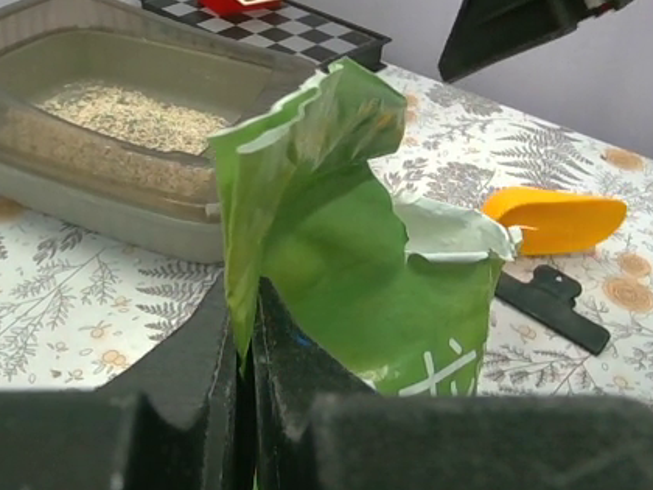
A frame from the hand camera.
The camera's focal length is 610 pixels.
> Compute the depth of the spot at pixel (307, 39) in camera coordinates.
747 mm
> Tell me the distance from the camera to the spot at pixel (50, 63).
639 mm
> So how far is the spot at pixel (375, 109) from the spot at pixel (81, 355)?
327 mm
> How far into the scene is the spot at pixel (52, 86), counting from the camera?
647 mm
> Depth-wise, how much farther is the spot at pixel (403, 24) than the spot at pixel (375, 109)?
652 mm
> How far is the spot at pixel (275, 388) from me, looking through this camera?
80 mm
